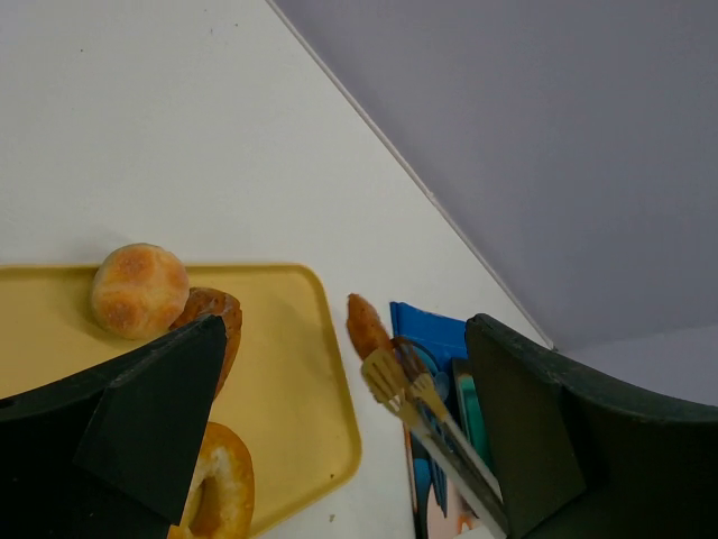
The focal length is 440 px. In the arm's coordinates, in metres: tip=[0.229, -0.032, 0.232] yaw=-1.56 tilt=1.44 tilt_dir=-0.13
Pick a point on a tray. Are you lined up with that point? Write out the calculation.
Tray: at (285, 401)
Going straight down, the gripper lands at: (96, 412)
Gap right in the picture ~ 0.155 m
Gap up in the picture ~ 0.032 m
Picture right, in the arm's axes = (cos(yaw), sin(yaw)) = (cos(-1.56), sin(-1.56)) = (0.011, -1.000)
Picture up, in the arm's axes = (-sin(yaw), cos(yaw)) = (1.000, 0.011)
Move = gap right * picture right + gap up * picture up = 0.155 * (0.011, -1.000) + 0.032 * (1.000, 0.011) = (0.034, -0.155) m
New position = tip + move = (0.229, -0.032) + (0.034, -0.155) = (0.263, -0.187) m
Length of the move = sqrt(0.034**2 + (-0.155)**2) = 0.159 m
Lined up (within 0.02 m)? 0.159 >= 0.02, so no
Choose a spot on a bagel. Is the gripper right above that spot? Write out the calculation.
Bagel: at (220, 499)
Going straight down, the gripper lands at: (96, 412)
Gap right in the picture ~ 0.081 m
Gap up in the picture ~ -0.050 m
Picture right, in the arm's axes = (cos(yaw), sin(yaw)) = (cos(-1.56), sin(-1.56)) = (0.011, -1.000)
Picture up, in the arm's axes = (-sin(yaw), cos(yaw)) = (1.000, 0.011)
Move = gap right * picture right + gap up * picture up = 0.081 * (0.011, -1.000) + (-0.050) * (1.000, 0.011) = (-0.049, -0.082) m
New position = tip + move = (0.229, -0.032) + (-0.049, -0.082) = (0.180, -0.114) m
Length of the move = sqrt((-0.049)**2 + (-0.082)**2) = 0.096 m
Lined up (within 0.02 m)? 0.096 >= 0.02, so no
